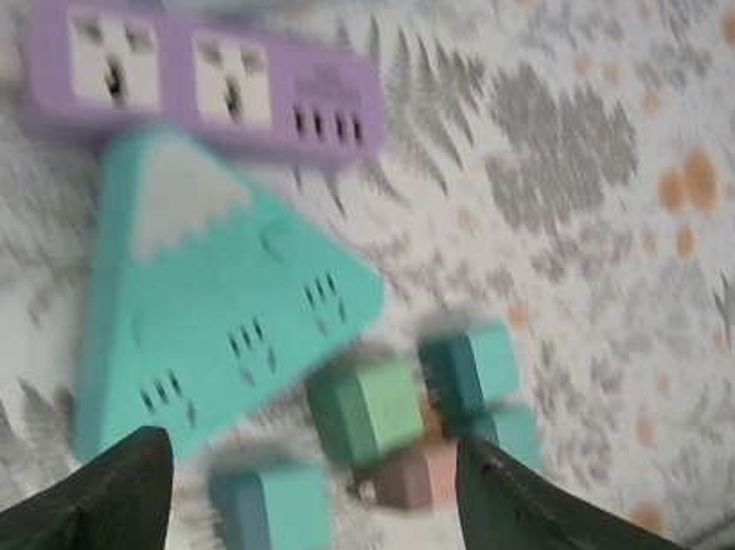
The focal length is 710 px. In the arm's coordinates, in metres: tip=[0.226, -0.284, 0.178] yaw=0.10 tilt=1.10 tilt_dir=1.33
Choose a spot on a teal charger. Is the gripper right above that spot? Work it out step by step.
Teal charger: at (274, 520)
Where the gripper would land: (96, 445)
Offset right in the image: about 0.068 m
Offset up in the image: about -0.032 m
Image right, in the arm's axes = (cos(yaw), sin(yaw)) = (cos(0.10), sin(0.10)) = (0.995, 0.100)
Image up, in the arm's axes = (-sin(yaw), cos(yaw)) = (-0.100, 0.995)
Move = offset right * image right + offset up * image up = 0.068 * (0.995, 0.100) + (-0.032) * (-0.100, 0.995) = (0.071, -0.025) m
Goal = tip + move = (0.226, -0.284) + (0.071, -0.025) = (0.297, -0.309) m
Distance to move = sqrt(0.071^2 + (-0.025)^2) = 0.075 m
Lined up (within 0.02 m)? 0.075 >= 0.02, so no
